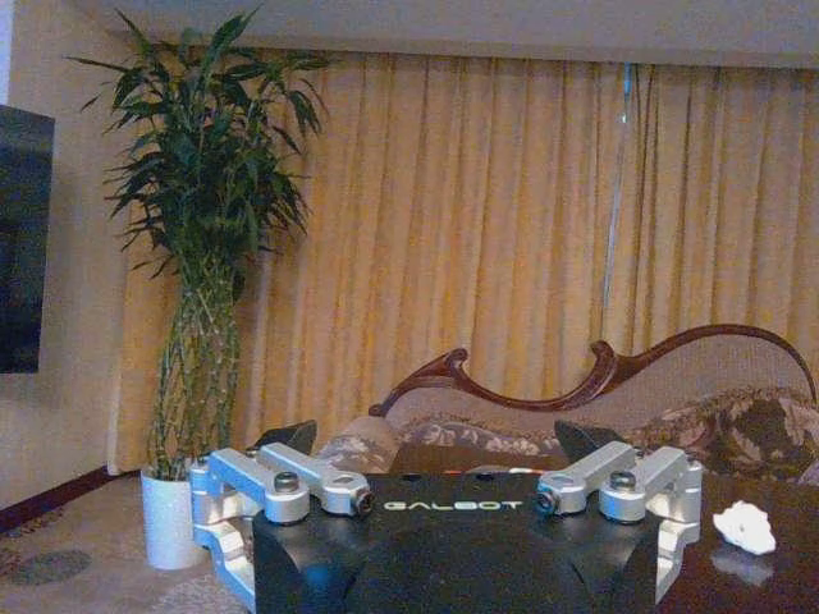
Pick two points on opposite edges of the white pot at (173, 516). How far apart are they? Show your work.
Actual span ≈ 33.6 cm
Edges: (171, 482), (177, 568)
Span in the image = √((177 − 171)² + (568 − 482)²) = 86 px
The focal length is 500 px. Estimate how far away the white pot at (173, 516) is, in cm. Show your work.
Depth = focal length × actual span / span in the image = 500 × 33.6 / 86 = 195.3 cm
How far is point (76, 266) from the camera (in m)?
2.35
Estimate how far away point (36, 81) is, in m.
2.06
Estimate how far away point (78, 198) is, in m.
2.33
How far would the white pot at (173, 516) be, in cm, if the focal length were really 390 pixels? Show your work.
Depth = focal length × actual span / span in the image = 390 × 33.6 / 86 = 152.4 cm
